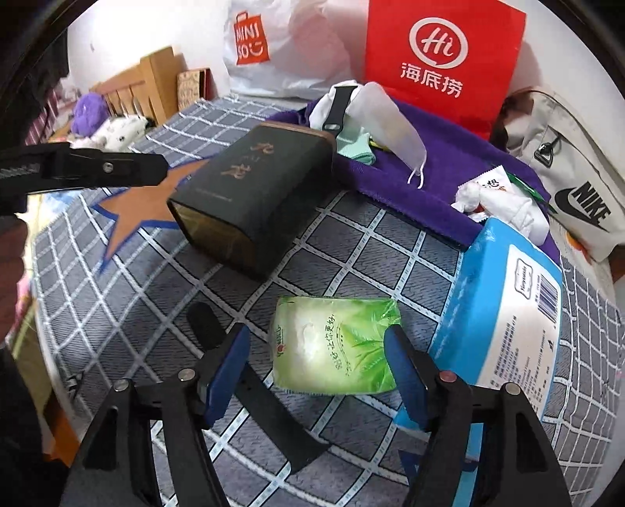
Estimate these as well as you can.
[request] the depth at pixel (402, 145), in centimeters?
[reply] 21.4
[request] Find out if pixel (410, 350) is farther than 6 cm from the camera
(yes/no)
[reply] Yes.
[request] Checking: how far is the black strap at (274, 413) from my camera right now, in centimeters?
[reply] 12.6
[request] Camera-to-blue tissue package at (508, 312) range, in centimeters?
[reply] 10.3
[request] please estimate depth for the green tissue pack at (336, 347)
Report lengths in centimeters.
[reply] 13.1
